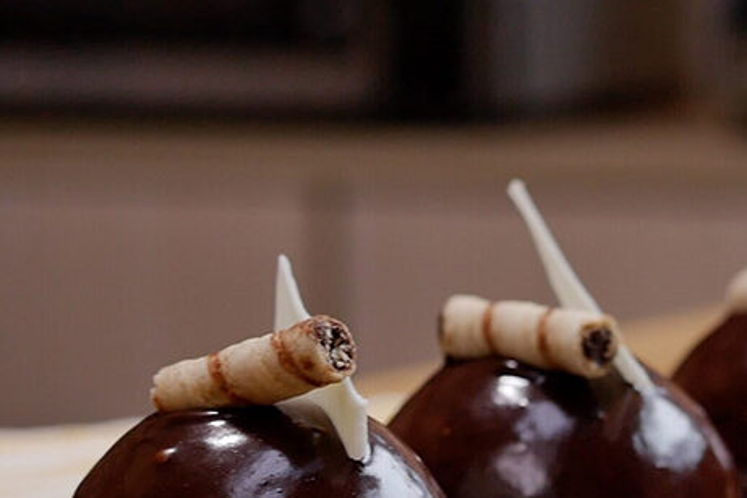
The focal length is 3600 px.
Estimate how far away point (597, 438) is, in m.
0.72
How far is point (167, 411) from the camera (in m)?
0.67
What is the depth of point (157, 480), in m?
0.65
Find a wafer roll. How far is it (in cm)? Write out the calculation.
Position in the image: (260, 369)
Edges: (151, 396), (354, 344)
Span in the image = √((354 − 151)² + (396 − 344)²) = 210 px
Physical span ≈ 3.7 cm
Depth = focal length × physical span ÷ span in the image = 3600 × 3.7 ÷ 210 = 63.4 cm
